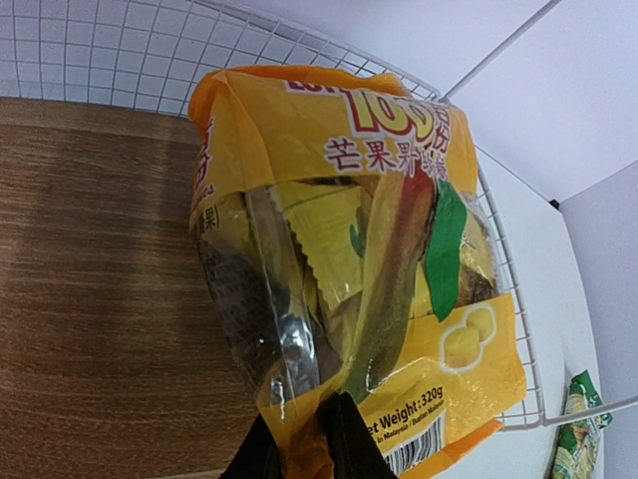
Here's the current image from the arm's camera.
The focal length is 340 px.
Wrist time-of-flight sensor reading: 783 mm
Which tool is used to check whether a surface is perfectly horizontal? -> A spirit level
What distance separates the yellow candy bag near (x=349, y=249) from the camera? -> approx. 8.9 cm
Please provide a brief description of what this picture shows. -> A black gripper is holding a yellow plastic bag of individually wrapped items beside a white wire mesh structure and above a brown wood-grain surface, with part of a green packet visible at the right.
Point (x=29, y=310) — depth? -> approx. 9.7 cm
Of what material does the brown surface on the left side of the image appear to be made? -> Wood or wood-effect material
Point (x=201, y=176) — depth? -> approx. 8.5 cm
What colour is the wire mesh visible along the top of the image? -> White
Tell me how far into the scene point (x=223, y=437) sits, measured from the camera. -> approx. 11.7 cm
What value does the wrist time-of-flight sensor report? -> The wrist time-of-flight sensor reports 783 mm.
